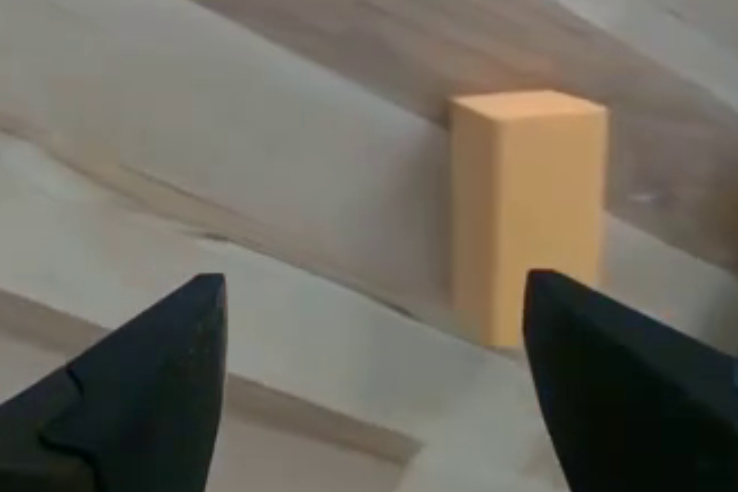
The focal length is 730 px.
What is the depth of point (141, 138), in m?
0.186
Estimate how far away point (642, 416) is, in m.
0.074
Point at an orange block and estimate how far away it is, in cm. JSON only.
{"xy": [529, 136], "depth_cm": 17.4}
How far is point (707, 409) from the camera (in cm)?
6.4
